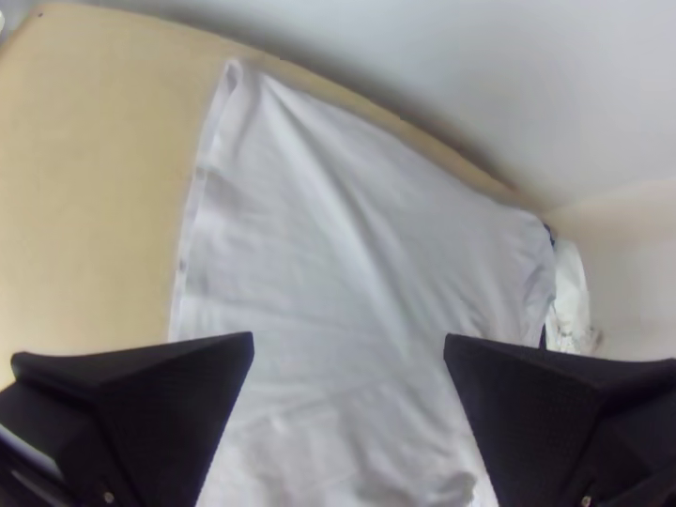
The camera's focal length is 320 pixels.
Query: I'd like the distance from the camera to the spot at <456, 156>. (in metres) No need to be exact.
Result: roughly 0.51 metres
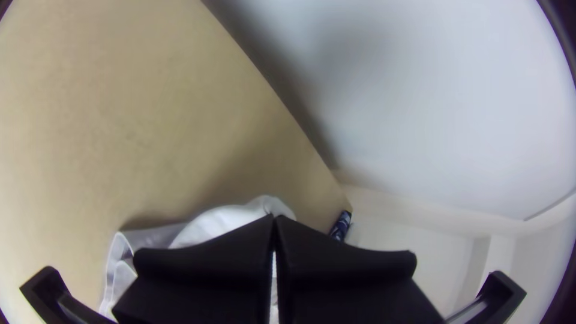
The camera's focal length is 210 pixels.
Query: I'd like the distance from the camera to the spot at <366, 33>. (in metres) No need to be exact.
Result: roughly 0.29 metres
